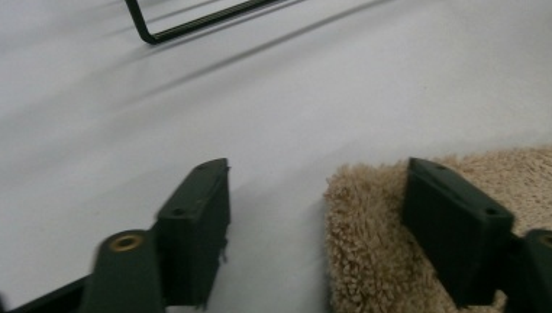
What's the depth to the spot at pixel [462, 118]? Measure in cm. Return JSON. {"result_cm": 14.9}
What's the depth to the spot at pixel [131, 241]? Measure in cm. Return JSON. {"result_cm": 6.6}
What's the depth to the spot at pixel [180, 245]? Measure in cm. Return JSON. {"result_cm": 6.7}
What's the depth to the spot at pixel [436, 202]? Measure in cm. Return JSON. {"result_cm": 7.7}
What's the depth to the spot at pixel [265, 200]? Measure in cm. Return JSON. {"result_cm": 12.0}
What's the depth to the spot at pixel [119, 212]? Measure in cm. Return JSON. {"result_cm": 11.2}
